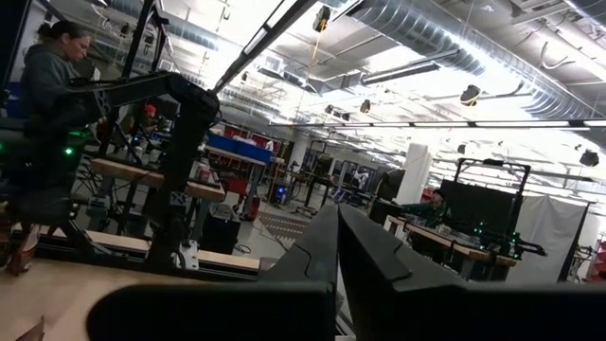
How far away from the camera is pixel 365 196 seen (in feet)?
18.306

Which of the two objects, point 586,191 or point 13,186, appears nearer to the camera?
point 13,186

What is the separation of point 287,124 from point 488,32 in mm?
3519

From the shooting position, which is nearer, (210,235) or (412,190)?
(210,235)

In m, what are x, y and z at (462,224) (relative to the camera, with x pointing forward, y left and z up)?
(3.542, -1.874, -0.646)

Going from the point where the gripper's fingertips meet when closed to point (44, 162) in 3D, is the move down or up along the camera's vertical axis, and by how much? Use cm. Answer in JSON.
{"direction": "up", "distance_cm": 2.8}

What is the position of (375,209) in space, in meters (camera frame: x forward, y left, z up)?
(4.203, -1.011, -0.567)

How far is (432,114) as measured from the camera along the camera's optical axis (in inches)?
212.62

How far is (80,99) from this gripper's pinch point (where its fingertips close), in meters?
0.528

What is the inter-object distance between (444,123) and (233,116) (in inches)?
146.53

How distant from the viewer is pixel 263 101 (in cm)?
567.3

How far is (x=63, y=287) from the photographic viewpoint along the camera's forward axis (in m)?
0.529

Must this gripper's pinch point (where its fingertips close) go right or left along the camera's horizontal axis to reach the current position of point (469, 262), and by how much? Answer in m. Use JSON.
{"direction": "right", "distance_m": 1.672}

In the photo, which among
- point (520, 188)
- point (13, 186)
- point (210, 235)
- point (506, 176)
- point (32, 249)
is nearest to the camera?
point (13, 186)

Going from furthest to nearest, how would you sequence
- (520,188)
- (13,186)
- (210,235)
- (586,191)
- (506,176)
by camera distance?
1. (586,191)
2. (506,176)
3. (520,188)
4. (210,235)
5. (13,186)

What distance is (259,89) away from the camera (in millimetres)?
5643

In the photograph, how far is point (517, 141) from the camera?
201.87 inches

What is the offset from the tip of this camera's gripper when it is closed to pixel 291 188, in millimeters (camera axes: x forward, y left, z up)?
(5502, 209, -354)

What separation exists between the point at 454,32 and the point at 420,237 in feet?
7.364

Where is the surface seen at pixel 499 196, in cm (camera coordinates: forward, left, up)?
(344.6, -224.9, -31.8)

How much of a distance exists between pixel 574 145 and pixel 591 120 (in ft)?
4.755

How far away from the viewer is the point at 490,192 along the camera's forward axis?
11.535ft

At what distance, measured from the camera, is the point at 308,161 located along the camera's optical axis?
5.753m

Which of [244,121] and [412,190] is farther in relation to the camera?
[244,121]

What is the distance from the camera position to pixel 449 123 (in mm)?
5146

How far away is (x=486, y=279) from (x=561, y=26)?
2.499 metres

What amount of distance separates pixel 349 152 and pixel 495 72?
287.7 cm
